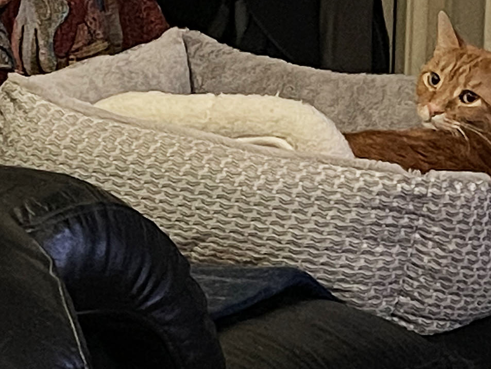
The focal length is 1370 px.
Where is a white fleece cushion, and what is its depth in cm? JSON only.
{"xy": [238, 119], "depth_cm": 144.7}
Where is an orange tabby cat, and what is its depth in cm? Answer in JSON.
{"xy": [484, 136], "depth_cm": 165.0}
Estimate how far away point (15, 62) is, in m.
1.751
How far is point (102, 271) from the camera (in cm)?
101.3
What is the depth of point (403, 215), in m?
1.368
